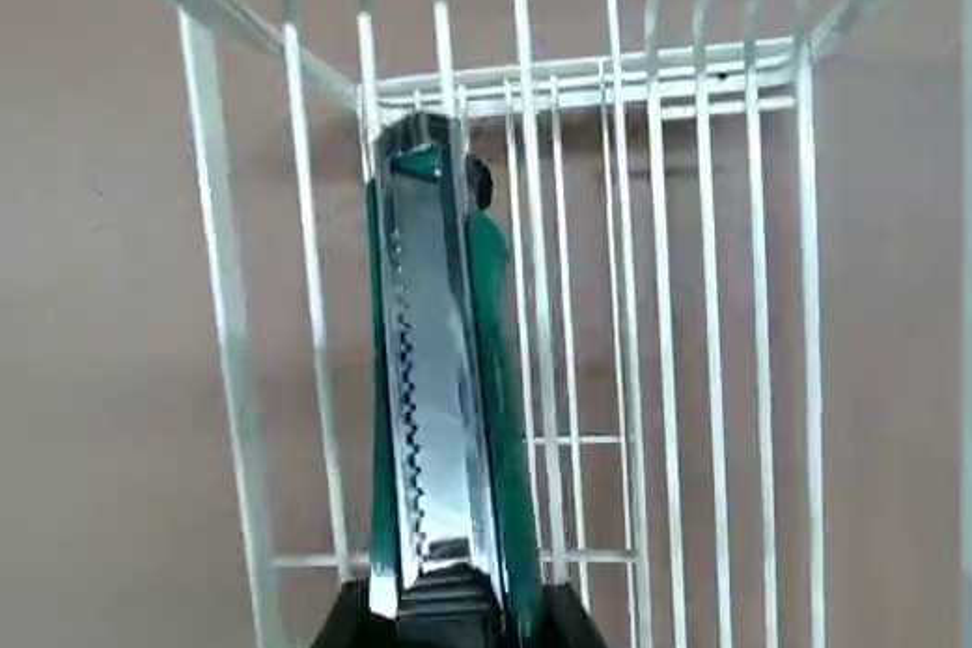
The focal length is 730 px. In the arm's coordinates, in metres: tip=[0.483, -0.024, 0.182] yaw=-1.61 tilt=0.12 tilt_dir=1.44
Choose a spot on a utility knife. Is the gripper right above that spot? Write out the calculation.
Utility knife: at (444, 374)
Spot straight below the gripper: (468, 609)
Error right in the picture ≈ -0.003 m
Error up in the picture ≈ 0.052 m
Picture right, in the arm's axes = (cos(yaw), sin(yaw)) = (cos(-1.61), sin(-1.61)) = (-0.039, -0.999)
Picture up, in the arm's axes = (-sin(yaw), cos(yaw)) = (0.999, -0.039)
Move = error right * picture right + error up * picture up = -0.003 * (-0.039, -0.999) + 0.052 * (0.999, -0.039) = (0.052, 0.001) m
Target = tip + move = (0.483, -0.024) + (0.052, 0.001) = (0.535, -0.023) m
Length of the move = sqrt(0.052^2 + 0.001^2) = 0.052 m
Lined up (within 0.02 m)? 0.052 >= 0.02, so no
